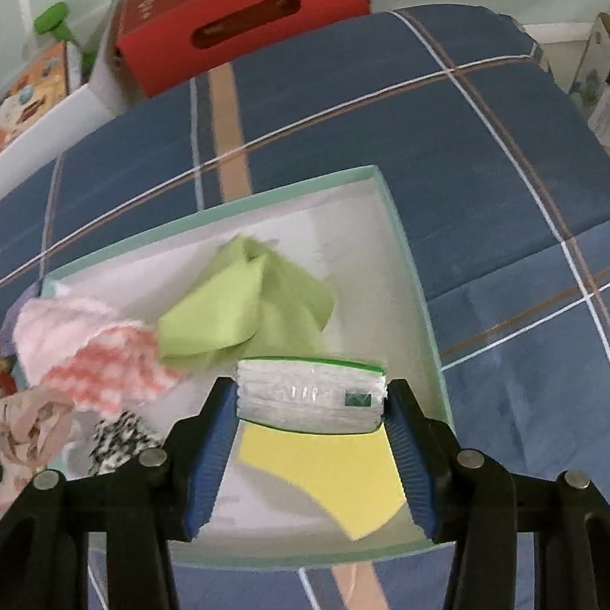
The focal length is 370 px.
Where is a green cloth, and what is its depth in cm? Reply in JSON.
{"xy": [251, 302], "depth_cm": 23.3}
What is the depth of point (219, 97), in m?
0.329
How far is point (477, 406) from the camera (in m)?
0.197
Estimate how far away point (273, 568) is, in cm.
17.1
